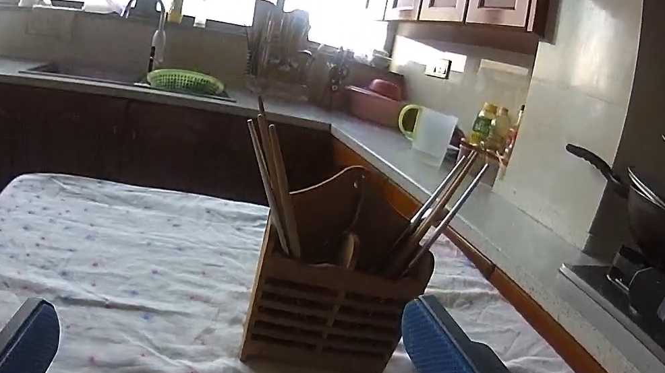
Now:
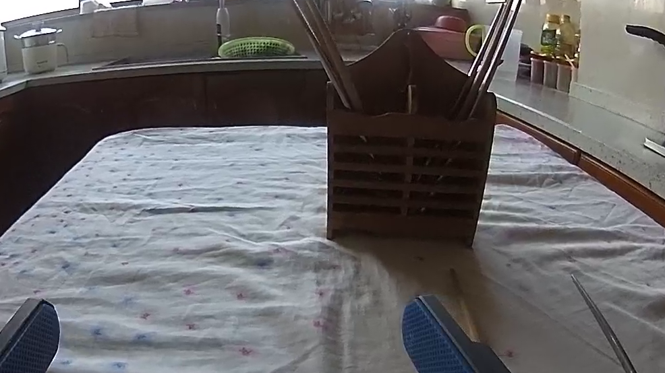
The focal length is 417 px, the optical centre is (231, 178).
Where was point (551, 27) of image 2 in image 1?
[486, 116]
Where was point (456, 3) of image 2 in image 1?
[395, 67]
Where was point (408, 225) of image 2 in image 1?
[321, 359]
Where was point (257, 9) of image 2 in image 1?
[195, 37]
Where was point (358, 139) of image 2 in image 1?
[290, 284]
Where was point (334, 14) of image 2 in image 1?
[271, 59]
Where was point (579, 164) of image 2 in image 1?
[491, 279]
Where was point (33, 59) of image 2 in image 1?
out of view
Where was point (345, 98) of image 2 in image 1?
[284, 237]
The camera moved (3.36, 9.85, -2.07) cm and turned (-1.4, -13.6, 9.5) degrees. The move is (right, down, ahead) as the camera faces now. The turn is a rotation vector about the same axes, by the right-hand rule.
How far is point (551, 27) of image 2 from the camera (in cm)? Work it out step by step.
In image 1: (486, 116)
Lens distortion: too large to triangulate
Depth by eye ≈ 103.9 cm
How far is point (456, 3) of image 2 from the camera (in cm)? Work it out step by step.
In image 1: (395, 67)
Lens distortion: too large to triangulate
Depth by eye ≈ 173.6 cm
